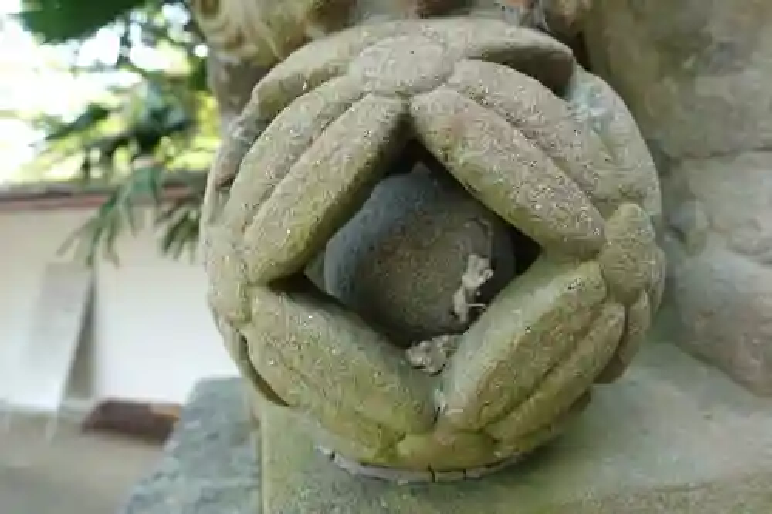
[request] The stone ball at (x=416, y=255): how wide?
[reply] approximately 0.090 m
